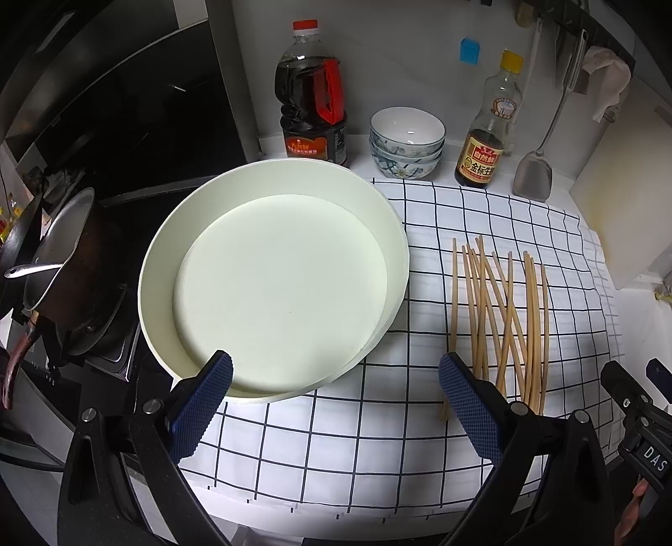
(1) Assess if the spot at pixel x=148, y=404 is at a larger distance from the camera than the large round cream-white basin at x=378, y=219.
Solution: no
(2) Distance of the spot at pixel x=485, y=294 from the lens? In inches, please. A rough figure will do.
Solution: 12 in.
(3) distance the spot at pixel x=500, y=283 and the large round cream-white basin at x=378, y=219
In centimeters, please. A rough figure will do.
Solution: roughly 19 cm
